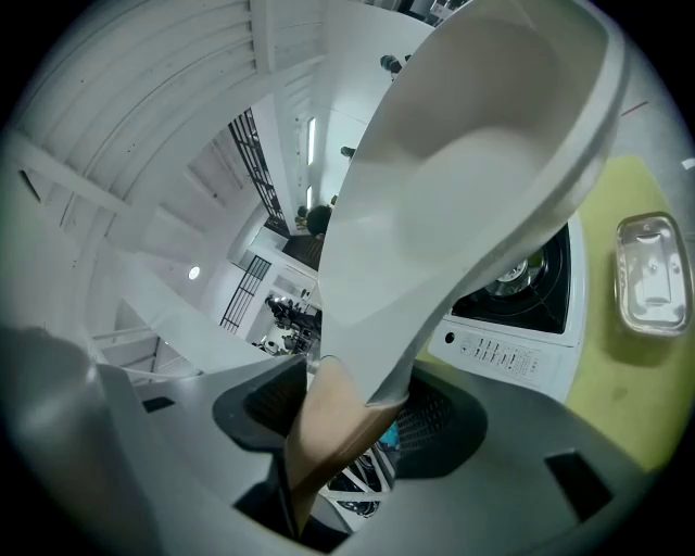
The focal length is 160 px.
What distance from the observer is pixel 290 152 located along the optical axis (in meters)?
2.764

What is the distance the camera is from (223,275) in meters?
6.014

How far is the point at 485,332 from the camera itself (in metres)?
0.214

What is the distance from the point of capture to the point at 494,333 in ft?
0.648

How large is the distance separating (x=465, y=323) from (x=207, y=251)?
828.8 cm

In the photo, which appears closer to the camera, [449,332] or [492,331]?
[492,331]

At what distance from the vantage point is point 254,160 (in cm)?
314.4

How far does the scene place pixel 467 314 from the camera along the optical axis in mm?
273

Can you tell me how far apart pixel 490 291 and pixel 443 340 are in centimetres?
13.3

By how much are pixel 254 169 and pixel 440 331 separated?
5.145 m

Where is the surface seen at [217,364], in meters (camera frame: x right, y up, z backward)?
(-0.764, -0.520, -0.761)

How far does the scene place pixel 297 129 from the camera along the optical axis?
2.561 metres

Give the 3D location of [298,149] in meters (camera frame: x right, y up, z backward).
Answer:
(-1.074, 2.892, -3.062)

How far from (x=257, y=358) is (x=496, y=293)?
3.923 feet

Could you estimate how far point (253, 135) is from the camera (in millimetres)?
2362
